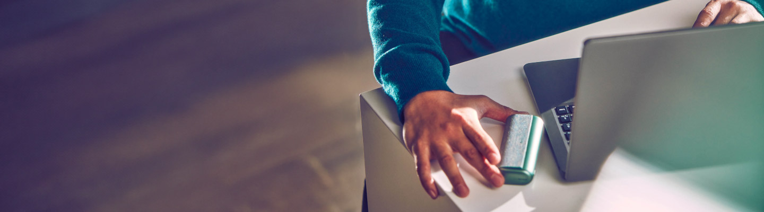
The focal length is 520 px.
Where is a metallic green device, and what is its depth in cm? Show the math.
Position in the image: (520, 148)
Edge pixels: (513, 184), (526, 114)
Apparent size = sqrt((526 - 513)**2 + (184 - 114)**2) = 71 px
Actual size ~ 9.5 cm
Depth = focal length * actual size / apparent size = 520 * 9.5 / 71 = 69.6 cm
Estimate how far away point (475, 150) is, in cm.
71.8
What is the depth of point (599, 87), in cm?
59.0
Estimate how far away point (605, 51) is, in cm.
56.1
